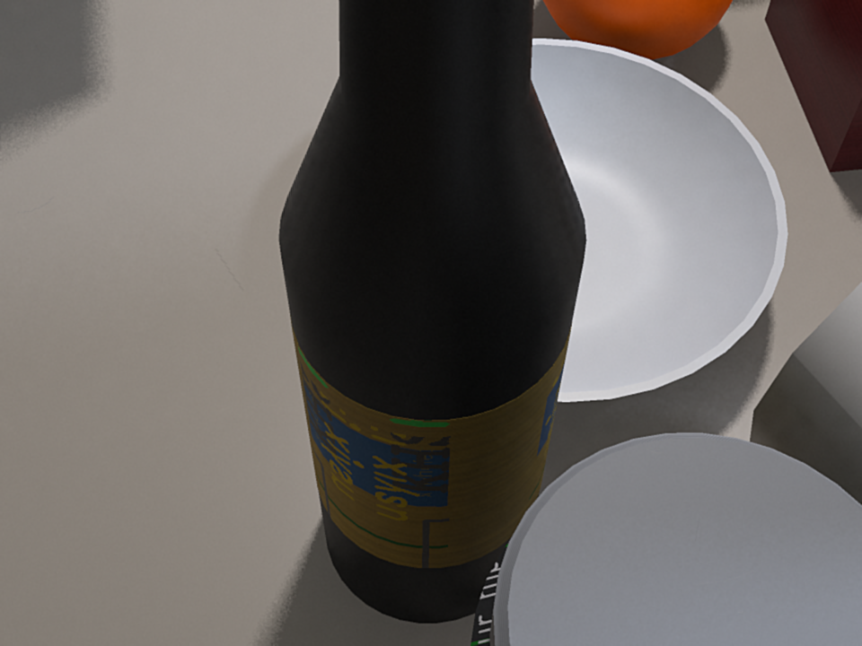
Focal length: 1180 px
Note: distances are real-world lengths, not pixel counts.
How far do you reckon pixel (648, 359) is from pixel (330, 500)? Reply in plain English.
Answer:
The actual distance between pixel (648, 359) and pixel (330, 500) is close to 120 mm.
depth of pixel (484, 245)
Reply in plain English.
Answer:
The camera sees pixel (484, 245) at a depth of 202 mm.
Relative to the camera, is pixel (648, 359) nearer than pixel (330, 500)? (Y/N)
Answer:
N
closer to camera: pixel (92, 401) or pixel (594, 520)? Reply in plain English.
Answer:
Measured from the camera, the closer of pixel (92, 401) and pixel (594, 520) is pixel (594, 520).
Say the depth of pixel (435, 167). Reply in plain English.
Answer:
The distance between the lens and pixel (435, 167) is 191 mm.
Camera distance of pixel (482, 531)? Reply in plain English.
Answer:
The camera depth at pixel (482, 531) is 284 mm.
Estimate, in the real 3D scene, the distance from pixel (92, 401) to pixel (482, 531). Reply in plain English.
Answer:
A straight line from pixel (92, 401) to pixel (482, 531) would be 147 mm long.
